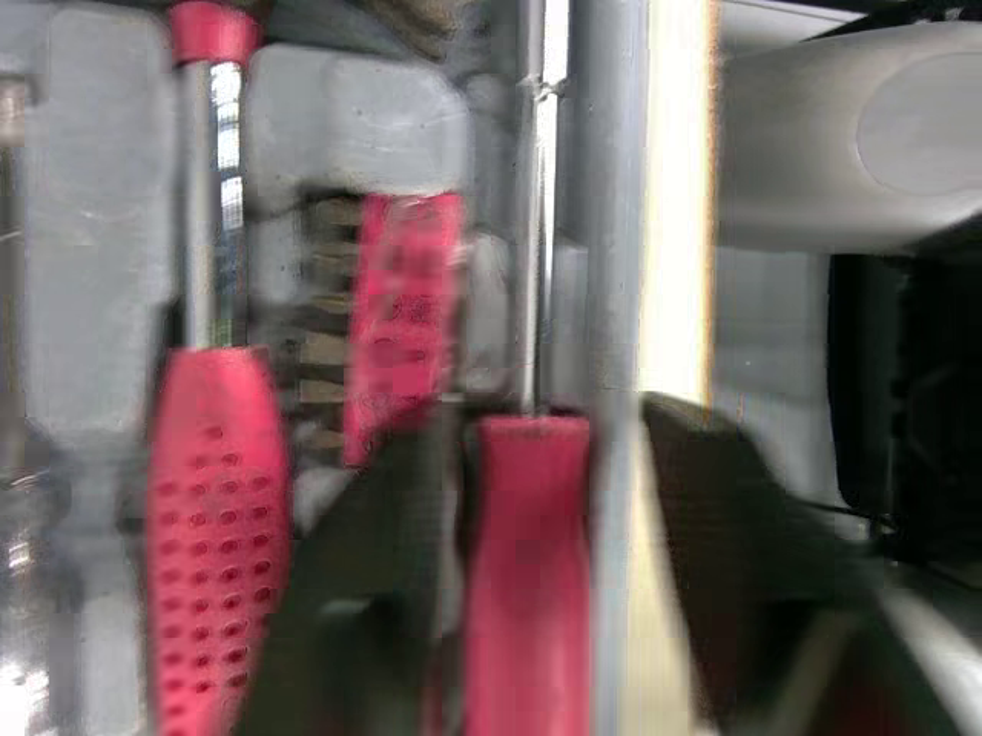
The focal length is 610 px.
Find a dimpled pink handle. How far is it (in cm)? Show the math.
Location: (527, 660)
Edges: (470, 576), (586, 576)
Size in pixels = 586 − 470 = 116 px
Actual size ≈ 2.0 cm
Distance = focal length × actual size ÷ size in pixels = 610 × 2.0 ÷ 116 = 10.5 cm
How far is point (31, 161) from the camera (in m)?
0.090
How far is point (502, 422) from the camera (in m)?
0.104
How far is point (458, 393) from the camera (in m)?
0.109
